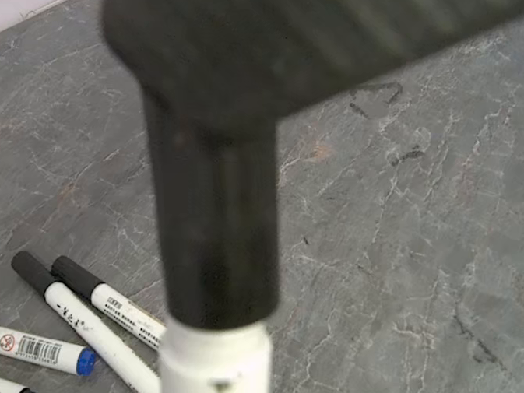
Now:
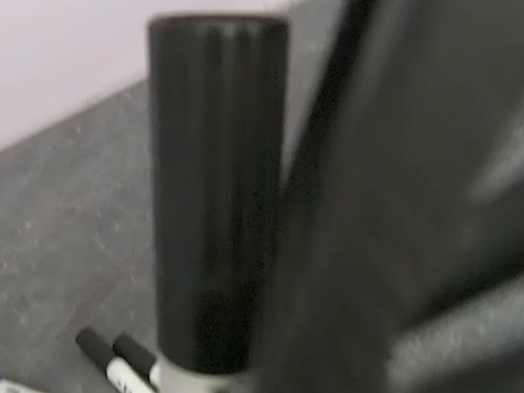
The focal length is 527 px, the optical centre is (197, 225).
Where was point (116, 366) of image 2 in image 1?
[55, 290]
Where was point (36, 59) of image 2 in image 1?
out of view
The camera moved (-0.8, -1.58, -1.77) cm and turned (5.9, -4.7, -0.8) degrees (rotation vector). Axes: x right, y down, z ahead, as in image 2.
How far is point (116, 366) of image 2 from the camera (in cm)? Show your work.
In image 1: (55, 290)
Lens distortion: small, but non-square pixels can throw off triangulation
Depth ≈ 32.4 cm
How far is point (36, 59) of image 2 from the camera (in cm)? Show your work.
In image 1: out of view, so can't triangulate
Depth ≈ 52.0 cm
